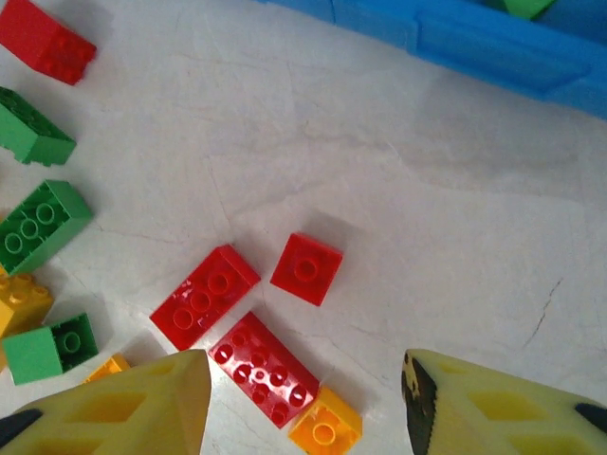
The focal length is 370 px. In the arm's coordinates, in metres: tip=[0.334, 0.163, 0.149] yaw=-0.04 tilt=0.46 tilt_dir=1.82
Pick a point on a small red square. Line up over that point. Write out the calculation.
Small red square: pixel (306, 268)
Where the gripper would land: (335, 281)
Error right in the picture ≈ -0.014 m
Error up in the picture ≈ 0.010 m
Picture right, in the arm's axes = (cos(yaw), sin(yaw)) = (cos(-0.04), sin(-0.04)) = (0.999, -0.040)
Picture up, in the arm's axes = (-sin(yaw), cos(yaw)) = (0.040, 0.999)
Move = error right * picture right + error up * picture up = -0.014 * (0.999, -0.040) + 0.010 * (0.040, 0.999) = (-0.014, 0.011) m
Target = tip + move = (0.334, 0.163) + (-0.014, 0.011) = (0.320, 0.174) m
Length of the move = sqrt((-0.014)^2 + 0.011^2) = 0.018 m
Lined up before the move (within 0.02 m)? 0.018 < 0.02, so yes
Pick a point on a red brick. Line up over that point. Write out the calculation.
Red brick: pixel (264, 370)
Where the gripper would land: (335, 281)
Error right in the picture ≈ -0.042 m
Error up in the picture ≈ -0.051 m
Picture right, in the arm's axes = (cos(yaw), sin(yaw)) = (cos(-0.04), sin(-0.04)) = (0.999, -0.040)
Picture up, in the arm's axes = (-sin(yaw), cos(yaw)) = (0.040, 0.999)
Move = error right * picture right + error up * picture up = -0.042 * (0.999, -0.040) + (-0.051) * (0.040, 0.999) = (-0.044, -0.049) m
Target = tip + move = (0.334, 0.163) + (-0.044, -0.049) = (0.290, 0.114) m
Length of the move = sqrt((-0.044)^2 + (-0.049)^2) = 0.066 m
Lined up before the move (within 0.02 m)? 0.066 >= 0.02, so no
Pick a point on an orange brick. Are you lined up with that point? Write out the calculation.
Orange brick: pixel (326, 427)
Where the gripper would land: (335, 281)
Error right in the picture ≈ -0.005 m
Error up in the picture ≈ -0.082 m
Picture right, in the arm's axes = (cos(yaw), sin(yaw)) = (cos(-0.04), sin(-0.04)) = (0.999, -0.040)
Picture up, in the arm's axes = (-sin(yaw), cos(yaw)) = (0.040, 0.999)
Move = error right * picture right + error up * picture up = -0.005 * (0.999, -0.040) + (-0.082) * (0.040, 0.999) = (-0.008, -0.082) m
Target = tip + move = (0.334, 0.163) + (-0.008, -0.082) = (0.326, 0.081) m
Length of the move = sqrt((-0.008)^2 + (-0.082)^2) = 0.082 m
Lined up (within 0.02 m)? 0.082 >= 0.02, so no
